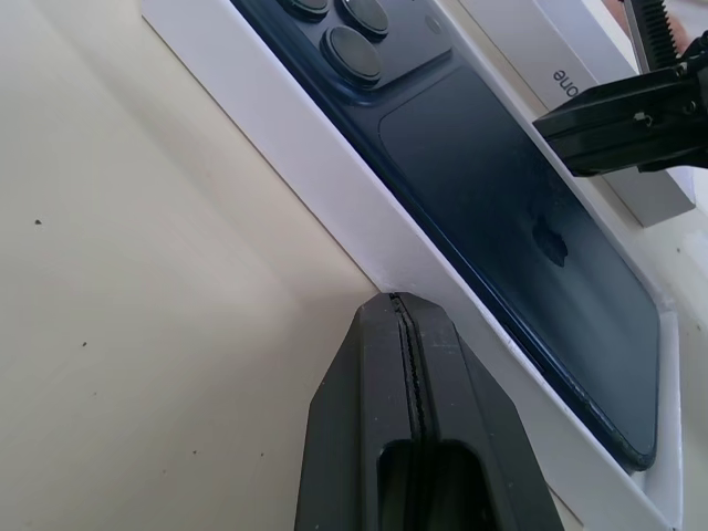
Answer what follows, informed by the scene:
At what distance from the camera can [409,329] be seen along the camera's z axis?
3.01 inches

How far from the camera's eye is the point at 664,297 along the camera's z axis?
17.2 cm

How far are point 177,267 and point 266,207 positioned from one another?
2.6cm

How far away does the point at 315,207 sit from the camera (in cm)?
10.1

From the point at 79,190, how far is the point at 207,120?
0.109 feet

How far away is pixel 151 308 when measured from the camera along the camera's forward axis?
0.081 metres

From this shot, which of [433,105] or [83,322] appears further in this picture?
[433,105]

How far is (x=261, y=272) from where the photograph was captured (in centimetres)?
9.7

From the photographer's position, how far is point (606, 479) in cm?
9.2

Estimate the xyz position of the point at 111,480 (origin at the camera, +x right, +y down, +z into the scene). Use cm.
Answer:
(-3.9, 3.4, 6.9)

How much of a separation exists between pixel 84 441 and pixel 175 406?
0.014 m

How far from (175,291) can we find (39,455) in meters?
0.033

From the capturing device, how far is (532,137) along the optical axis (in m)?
0.154

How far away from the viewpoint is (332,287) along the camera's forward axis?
0.341ft

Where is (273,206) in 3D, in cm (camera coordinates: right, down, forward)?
(-1.9, -1.4, 10.4)

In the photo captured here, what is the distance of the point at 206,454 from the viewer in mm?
76

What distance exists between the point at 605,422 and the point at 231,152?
10.5 cm

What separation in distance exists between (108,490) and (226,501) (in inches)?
0.73

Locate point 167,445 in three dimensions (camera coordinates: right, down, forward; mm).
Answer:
(-32, 31, 74)
